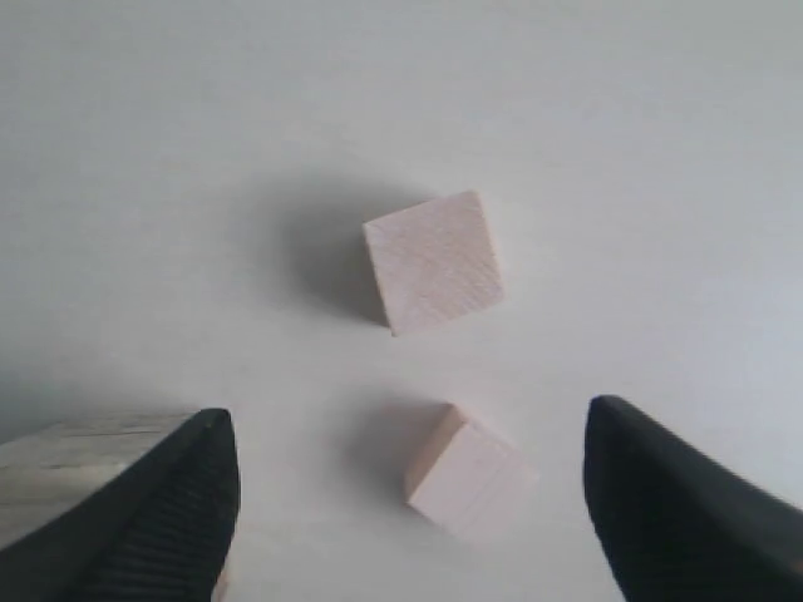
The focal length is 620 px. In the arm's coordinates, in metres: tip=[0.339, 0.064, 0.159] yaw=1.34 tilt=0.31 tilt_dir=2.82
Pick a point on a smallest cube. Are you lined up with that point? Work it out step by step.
Smallest cube: at (467, 482)
Going straight down, the gripper lands at: (385, 331)
Gap right in the picture ≈ 0.034 m
Gap up in the picture ≈ -0.057 m
Picture right, in the arm's axes = (cos(yaw), sin(yaw)) = (cos(1.34), sin(1.34)) = (0.229, 0.973)
Picture up, in the arm's axes = (-sin(yaw), cos(yaw)) = (-0.973, 0.229)
Move = gap right × picture right + gap up × picture up = 0.034 × (0.229, 0.973) + (-0.057) × (-0.973, 0.229) = (0.063, 0.020) m
Target = tip + move = (0.339, 0.064) + (0.063, 0.020) = (0.402, 0.084) m
Distance to move = √(0.063² + 0.020²) = 0.066 m
Lined up (within 0.02 m)? 0.066 ≥ 0.02, so no
